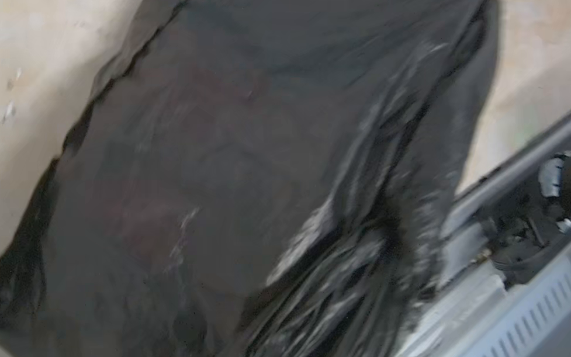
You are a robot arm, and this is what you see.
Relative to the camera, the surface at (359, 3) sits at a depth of 22.3 centimetres.
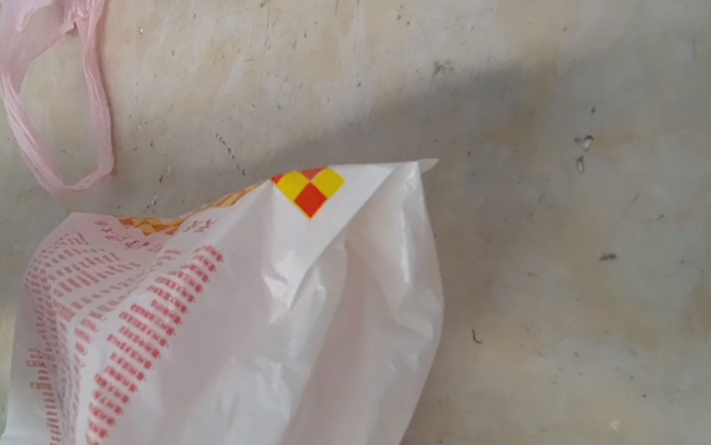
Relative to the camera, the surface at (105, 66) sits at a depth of 41.0 centimetres.
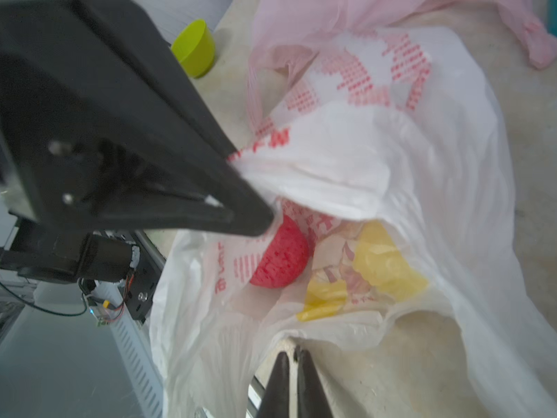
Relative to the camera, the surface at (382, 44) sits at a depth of 10.6 centimetres.
